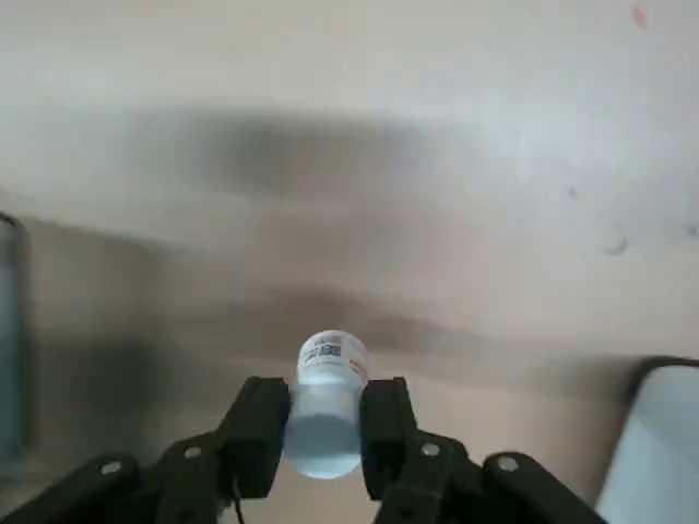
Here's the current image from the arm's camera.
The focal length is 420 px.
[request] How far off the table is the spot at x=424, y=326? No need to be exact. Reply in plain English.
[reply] Measured up from the table, the spot at x=424, y=326 is at 0 millimetres.
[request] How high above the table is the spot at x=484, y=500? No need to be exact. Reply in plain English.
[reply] Relative to the table, the height of the spot at x=484, y=500 is 122 millimetres.
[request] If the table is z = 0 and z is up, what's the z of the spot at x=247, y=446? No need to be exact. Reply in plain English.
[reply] The spot at x=247, y=446 is 111 millimetres above the table.
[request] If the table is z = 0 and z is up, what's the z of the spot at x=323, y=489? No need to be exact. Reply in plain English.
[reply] Relative to the table, the height of the spot at x=323, y=489 is 0 millimetres.
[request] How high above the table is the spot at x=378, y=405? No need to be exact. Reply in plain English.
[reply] Relative to the table, the height of the spot at x=378, y=405 is 90 millimetres.
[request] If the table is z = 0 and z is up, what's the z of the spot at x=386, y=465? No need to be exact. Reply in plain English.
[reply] Relative to the table, the height of the spot at x=386, y=465 is 107 millimetres.
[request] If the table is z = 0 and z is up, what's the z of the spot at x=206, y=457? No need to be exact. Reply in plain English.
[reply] The spot at x=206, y=457 is 119 millimetres above the table.
